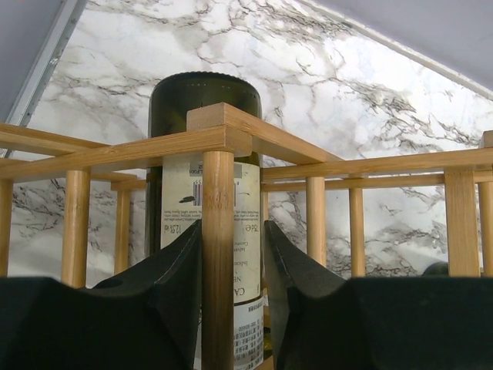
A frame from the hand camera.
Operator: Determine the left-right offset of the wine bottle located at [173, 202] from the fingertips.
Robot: 0.035m to the left.
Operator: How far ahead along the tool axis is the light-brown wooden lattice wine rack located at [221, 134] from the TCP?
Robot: 0.018m.
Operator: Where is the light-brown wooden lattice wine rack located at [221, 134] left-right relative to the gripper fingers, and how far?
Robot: 0.005m to the left.
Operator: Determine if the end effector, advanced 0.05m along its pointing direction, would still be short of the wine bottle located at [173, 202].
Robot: No.
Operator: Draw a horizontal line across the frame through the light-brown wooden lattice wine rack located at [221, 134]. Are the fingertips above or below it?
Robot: Below.
